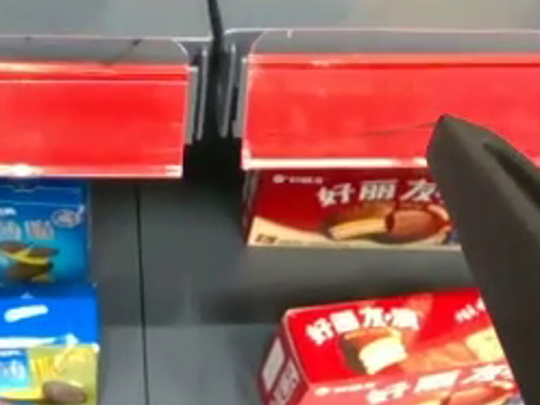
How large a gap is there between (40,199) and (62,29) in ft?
1.051

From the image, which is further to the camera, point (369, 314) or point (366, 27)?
point (369, 314)

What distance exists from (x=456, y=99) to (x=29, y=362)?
1.137ft

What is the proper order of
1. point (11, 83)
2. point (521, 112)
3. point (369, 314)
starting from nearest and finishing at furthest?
point (11, 83) → point (521, 112) → point (369, 314)

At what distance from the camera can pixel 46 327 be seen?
0.470m

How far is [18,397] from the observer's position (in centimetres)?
51.8

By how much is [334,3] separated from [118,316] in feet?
1.400

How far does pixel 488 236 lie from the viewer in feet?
0.381

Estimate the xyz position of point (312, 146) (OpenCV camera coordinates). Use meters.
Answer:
(0.014, -0.020, 0.262)

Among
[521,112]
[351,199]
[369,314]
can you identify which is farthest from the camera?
[351,199]

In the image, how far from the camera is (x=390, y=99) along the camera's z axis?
0.848 ft

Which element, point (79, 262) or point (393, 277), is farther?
point (393, 277)

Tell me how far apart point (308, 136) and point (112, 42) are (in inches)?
3.04

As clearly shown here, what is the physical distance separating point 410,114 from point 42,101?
0.421 ft

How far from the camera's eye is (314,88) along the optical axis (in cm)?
24.9

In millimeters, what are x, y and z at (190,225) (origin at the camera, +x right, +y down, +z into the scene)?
(-77, 22, 677)

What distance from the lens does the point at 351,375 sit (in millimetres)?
511

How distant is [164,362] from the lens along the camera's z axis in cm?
60.3

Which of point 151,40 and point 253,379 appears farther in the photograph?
point 253,379

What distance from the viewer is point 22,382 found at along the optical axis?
500mm

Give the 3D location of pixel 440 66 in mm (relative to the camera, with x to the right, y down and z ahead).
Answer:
(56, -46, 255)

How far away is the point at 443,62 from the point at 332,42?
0.038 metres

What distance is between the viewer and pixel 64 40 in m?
0.224
